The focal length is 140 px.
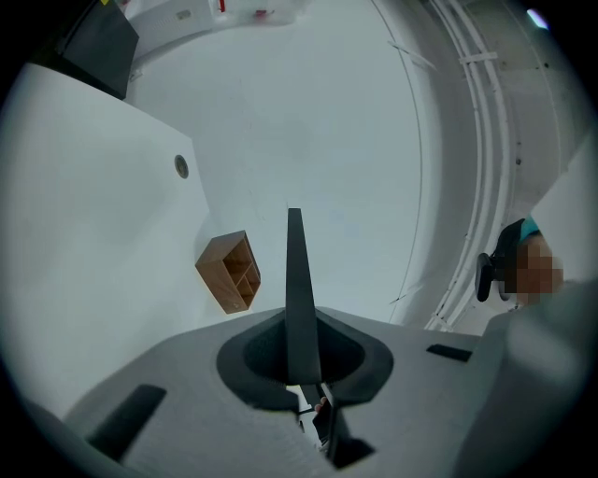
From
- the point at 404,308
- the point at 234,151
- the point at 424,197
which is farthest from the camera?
the point at 404,308

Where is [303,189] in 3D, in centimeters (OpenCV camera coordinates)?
(1.4, -24.0, 67.0)

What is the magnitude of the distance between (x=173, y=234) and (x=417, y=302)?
2341mm

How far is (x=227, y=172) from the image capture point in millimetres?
560

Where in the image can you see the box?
[230,271]

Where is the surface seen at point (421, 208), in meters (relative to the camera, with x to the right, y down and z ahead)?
(0.953, -0.236, 0.892)

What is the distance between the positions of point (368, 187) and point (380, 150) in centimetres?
23.3

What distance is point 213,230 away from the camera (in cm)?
44.2

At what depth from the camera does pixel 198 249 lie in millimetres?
330

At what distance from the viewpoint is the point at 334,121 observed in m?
0.568

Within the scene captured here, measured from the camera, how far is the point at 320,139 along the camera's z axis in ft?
1.941

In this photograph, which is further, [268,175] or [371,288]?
[371,288]

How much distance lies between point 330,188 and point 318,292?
69.2 centimetres

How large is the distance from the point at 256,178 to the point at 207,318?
571 millimetres

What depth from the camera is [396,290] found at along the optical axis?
1.178m

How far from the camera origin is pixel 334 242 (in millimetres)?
824

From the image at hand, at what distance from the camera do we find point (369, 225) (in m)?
0.834

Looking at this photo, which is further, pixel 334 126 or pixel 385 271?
pixel 385 271
